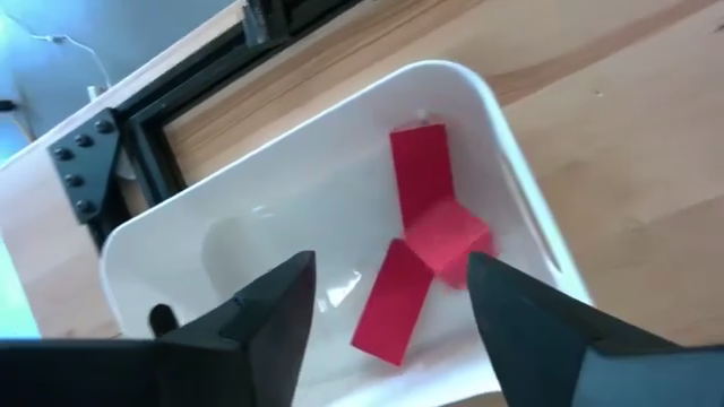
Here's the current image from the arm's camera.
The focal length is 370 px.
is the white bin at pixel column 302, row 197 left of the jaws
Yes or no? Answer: yes
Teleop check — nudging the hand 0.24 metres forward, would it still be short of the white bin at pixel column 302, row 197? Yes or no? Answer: no
